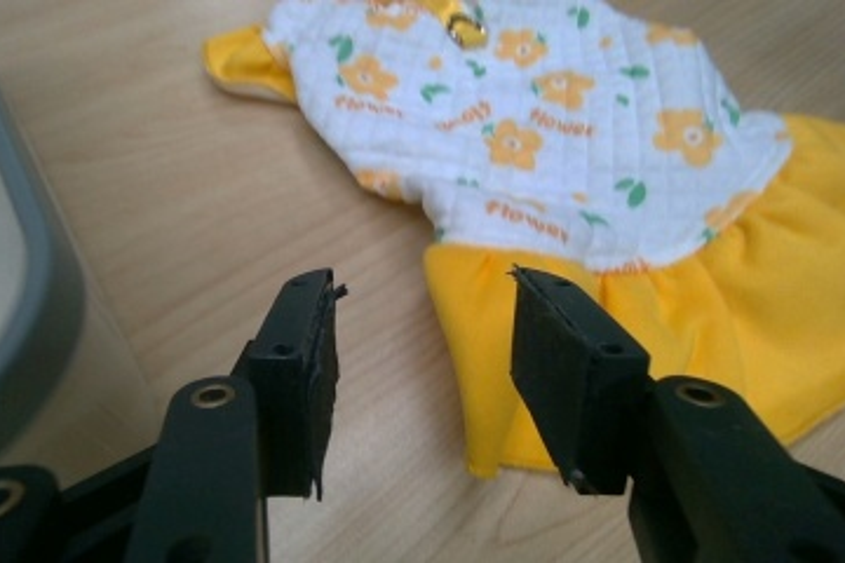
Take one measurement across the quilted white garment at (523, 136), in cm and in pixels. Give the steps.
True span ≈ 20.5 cm
Edges: (325, 136), (785, 136)
Span in pixels = 785 − 325 = 460 px
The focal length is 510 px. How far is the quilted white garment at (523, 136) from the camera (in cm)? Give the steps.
Distance from the camera = focal length × true span ÷ span in pixels = 510 × 20.5 ÷ 460 = 22.7 cm
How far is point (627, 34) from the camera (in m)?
0.256
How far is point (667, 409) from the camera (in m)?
0.065
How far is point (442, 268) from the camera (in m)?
0.163
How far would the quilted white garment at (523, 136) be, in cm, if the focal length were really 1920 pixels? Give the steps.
Distance from the camera = focal length × true span ÷ span in pixels = 1920 × 20.5 ÷ 460 = 85.6 cm
